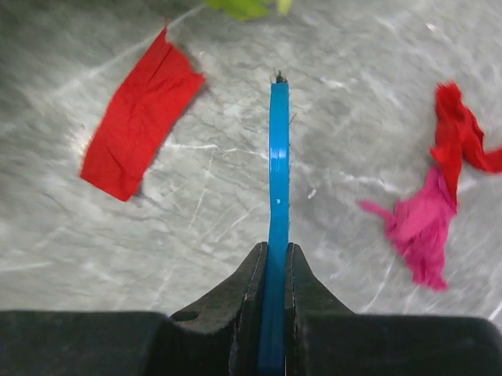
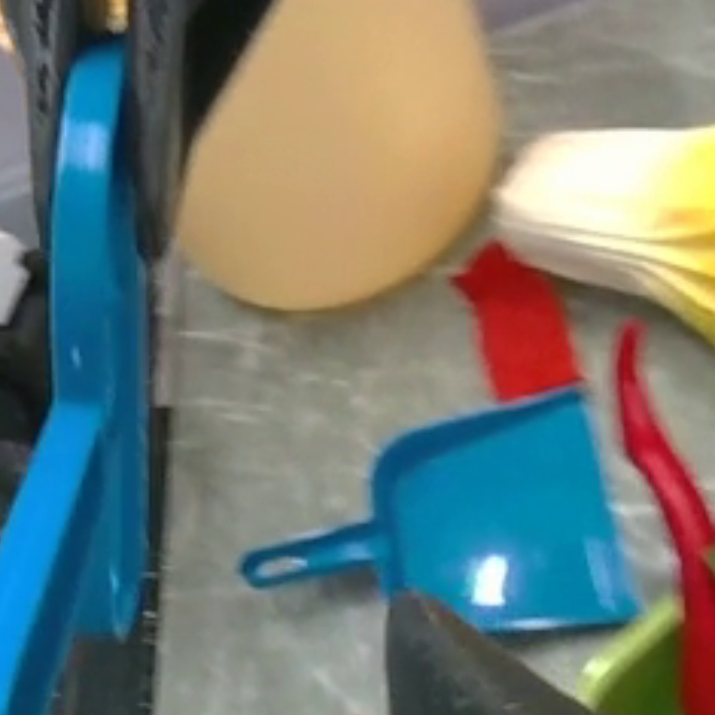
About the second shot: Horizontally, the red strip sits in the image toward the right.
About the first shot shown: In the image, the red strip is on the left.
